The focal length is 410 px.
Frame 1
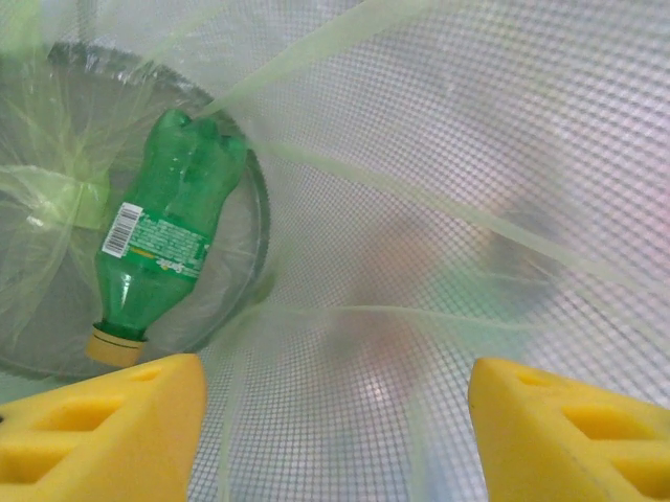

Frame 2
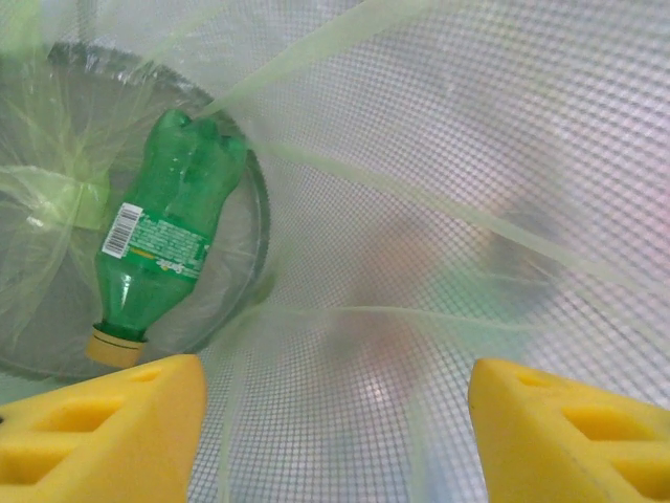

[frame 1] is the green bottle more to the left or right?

left

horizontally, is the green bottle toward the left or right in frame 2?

left

